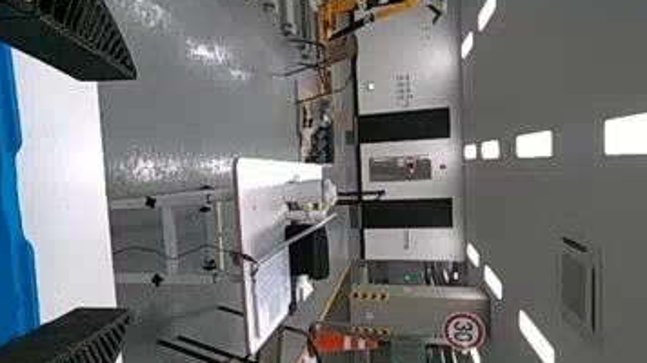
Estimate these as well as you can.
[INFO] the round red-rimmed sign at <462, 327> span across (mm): 443
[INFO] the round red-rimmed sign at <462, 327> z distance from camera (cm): 451.9
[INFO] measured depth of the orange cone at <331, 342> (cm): 474.1
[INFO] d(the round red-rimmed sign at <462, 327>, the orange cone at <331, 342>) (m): 1.521
